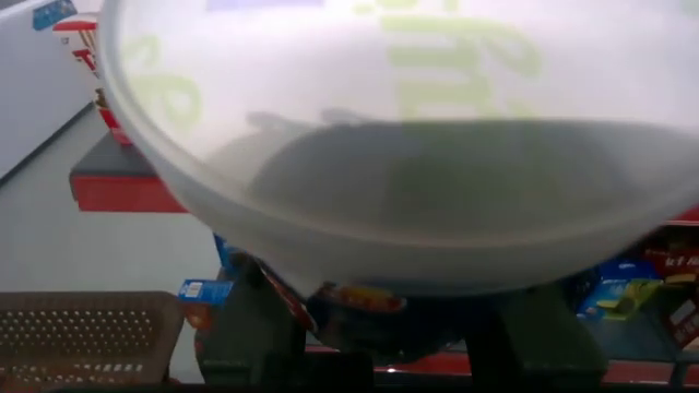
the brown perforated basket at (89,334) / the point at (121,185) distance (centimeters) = 15.2
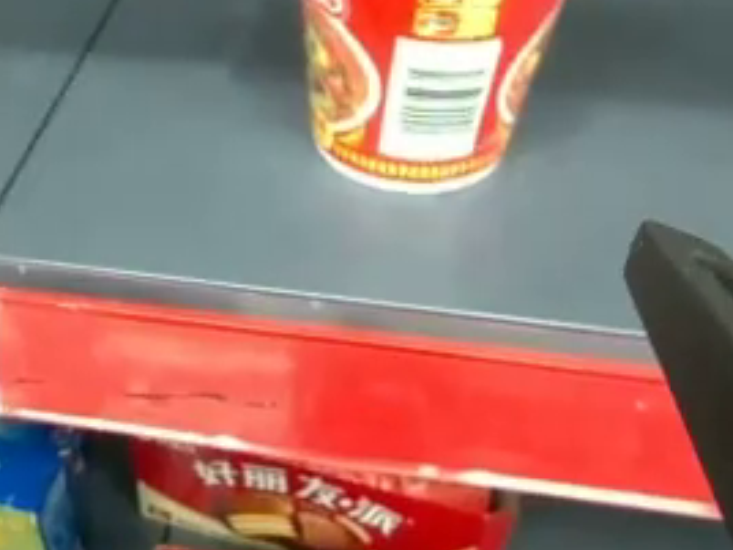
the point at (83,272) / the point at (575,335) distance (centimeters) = 14.2
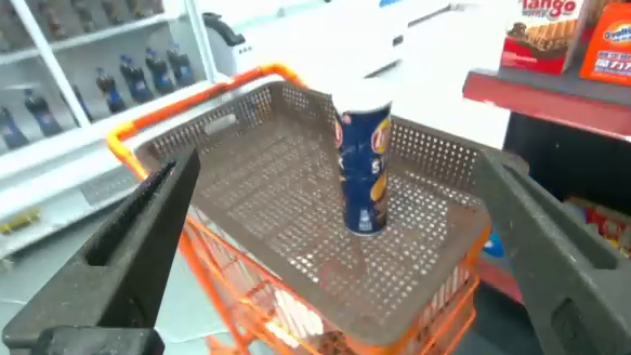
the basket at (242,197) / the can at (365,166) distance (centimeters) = 25.2
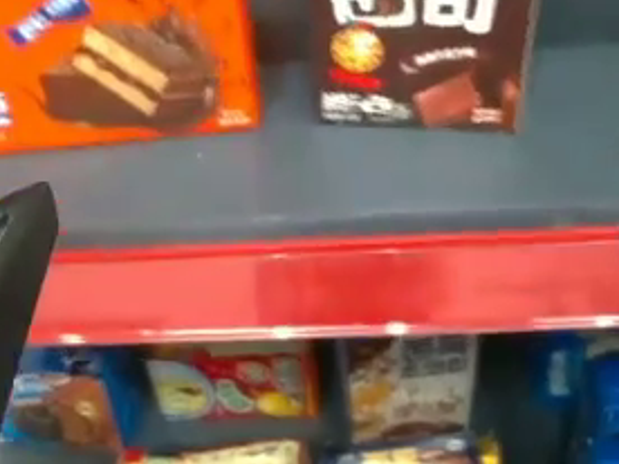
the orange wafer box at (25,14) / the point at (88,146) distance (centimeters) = 6.7
